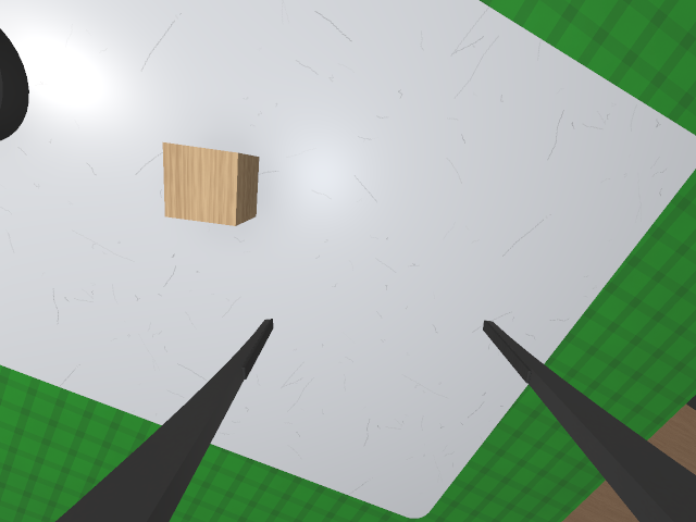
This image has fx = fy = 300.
Identify the one closer to the camera: the block located at [209, 185] or point [554, 214]. Answer: The block located at [209, 185]
Of point [487, 197] and point [686, 417], is the latter farther from the camera? Answer: Yes
Could you estimate how far point [131, 252] is from the camera? Answer: 9.7 inches
